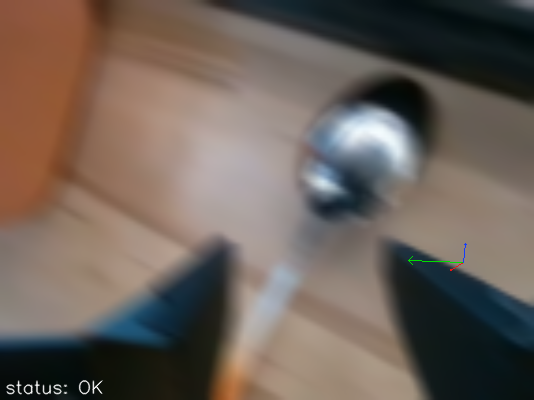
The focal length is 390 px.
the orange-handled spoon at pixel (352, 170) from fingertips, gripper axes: right by 11 millimeters, then up by 19 millimeters, then forward by 19 millimeters
